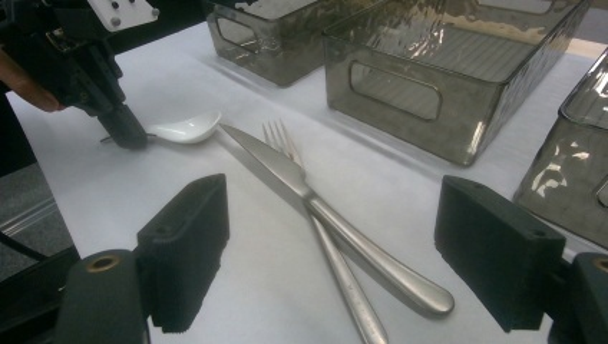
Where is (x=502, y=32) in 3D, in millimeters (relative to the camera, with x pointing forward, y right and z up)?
(388, 251, 177)

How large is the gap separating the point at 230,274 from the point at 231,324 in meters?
0.032

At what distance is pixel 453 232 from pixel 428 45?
14.35 inches

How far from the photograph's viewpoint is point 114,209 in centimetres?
25.2

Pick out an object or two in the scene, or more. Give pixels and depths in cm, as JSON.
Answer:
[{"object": "fork", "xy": [327, 248], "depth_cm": 20.7}, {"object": "knife", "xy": [316, 205], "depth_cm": 22.3}]

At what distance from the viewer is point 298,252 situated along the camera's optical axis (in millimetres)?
210

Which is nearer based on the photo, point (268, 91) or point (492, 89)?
point (492, 89)

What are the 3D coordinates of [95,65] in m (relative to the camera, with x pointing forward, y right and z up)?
(0.258, -0.173, 0.090)

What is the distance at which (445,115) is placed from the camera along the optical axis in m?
0.226

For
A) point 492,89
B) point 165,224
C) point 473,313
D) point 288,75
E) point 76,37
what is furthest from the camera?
point 288,75

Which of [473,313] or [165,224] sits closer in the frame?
[165,224]

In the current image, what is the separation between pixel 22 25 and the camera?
0.677 feet

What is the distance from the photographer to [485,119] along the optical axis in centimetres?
21.2

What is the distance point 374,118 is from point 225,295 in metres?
0.190

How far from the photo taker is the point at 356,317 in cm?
17.7

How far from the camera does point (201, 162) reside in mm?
282

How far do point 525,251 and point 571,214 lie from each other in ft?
0.552

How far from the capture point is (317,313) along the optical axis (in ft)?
0.598
